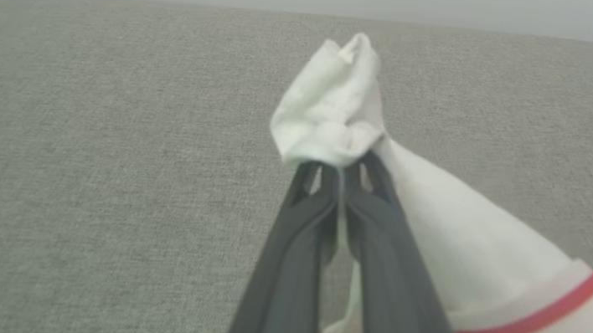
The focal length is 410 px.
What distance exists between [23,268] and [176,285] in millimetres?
68

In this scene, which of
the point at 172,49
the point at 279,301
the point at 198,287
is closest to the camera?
the point at 279,301

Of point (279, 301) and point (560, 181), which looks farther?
point (560, 181)

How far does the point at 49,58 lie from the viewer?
313mm

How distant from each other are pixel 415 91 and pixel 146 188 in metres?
0.183

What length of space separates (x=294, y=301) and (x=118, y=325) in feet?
0.474

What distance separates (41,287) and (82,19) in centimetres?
25.6

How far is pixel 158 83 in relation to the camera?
11.43 inches

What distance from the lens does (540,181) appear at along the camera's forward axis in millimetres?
228

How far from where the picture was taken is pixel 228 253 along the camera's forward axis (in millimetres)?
202

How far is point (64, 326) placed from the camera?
18.5 centimetres

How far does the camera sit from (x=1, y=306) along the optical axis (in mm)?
190

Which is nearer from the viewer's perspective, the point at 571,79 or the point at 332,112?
the point at 332,112

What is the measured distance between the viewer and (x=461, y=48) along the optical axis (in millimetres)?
345

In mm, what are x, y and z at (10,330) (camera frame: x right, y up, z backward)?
(-112, -64, -184)

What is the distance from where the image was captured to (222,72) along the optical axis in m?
0.301

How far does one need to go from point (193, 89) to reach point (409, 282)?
0.247 meters

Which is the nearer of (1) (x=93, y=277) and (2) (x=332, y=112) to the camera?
(2) (x=332, y=112)

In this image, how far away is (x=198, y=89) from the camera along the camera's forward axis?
28.5 centimetres

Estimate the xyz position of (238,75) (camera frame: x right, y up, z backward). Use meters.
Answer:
(-0.042, 0.066, -0.297)

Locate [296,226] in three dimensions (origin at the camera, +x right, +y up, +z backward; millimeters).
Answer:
(0, -11, -76)

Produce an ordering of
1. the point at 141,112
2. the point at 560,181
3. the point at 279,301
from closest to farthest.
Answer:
1. the point at 279,301
2. the point at 560,181
3. the point at 141,112

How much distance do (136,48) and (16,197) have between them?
14.5 centimetres
